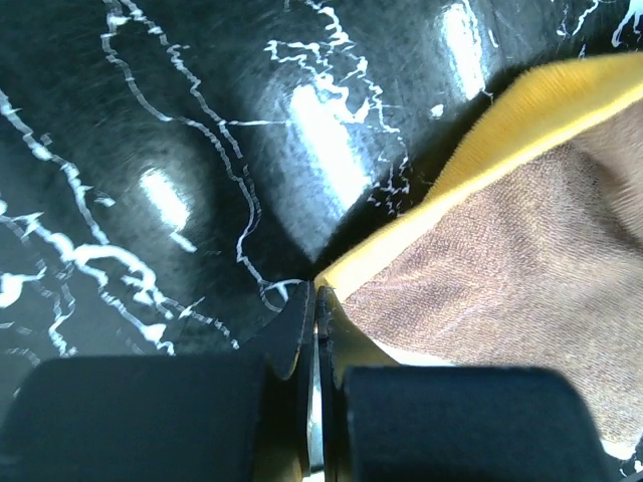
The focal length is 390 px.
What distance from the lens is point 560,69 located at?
129 mm

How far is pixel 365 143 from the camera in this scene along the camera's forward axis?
0.457 feet

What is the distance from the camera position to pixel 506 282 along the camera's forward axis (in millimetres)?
169

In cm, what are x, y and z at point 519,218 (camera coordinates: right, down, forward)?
(8.0, -1.1, 15.8)

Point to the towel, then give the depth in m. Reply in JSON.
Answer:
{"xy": [522, 222], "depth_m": 0.159}

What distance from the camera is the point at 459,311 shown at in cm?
17.1

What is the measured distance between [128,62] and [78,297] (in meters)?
0.083

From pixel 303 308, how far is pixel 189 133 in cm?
6.7

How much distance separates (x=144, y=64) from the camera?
0.116 metres

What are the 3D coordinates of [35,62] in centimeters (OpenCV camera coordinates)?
(-8.2, -5.2, 11.1)

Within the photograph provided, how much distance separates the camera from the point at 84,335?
145 mm

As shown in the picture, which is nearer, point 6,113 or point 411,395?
point 411,395

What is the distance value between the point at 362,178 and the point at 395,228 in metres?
0.022

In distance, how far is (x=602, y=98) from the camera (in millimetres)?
118

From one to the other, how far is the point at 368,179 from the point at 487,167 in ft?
0.134

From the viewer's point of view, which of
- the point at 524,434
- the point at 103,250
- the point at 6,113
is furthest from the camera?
the point at 103,250

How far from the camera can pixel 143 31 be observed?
113mm

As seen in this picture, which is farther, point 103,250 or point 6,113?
point 103,250
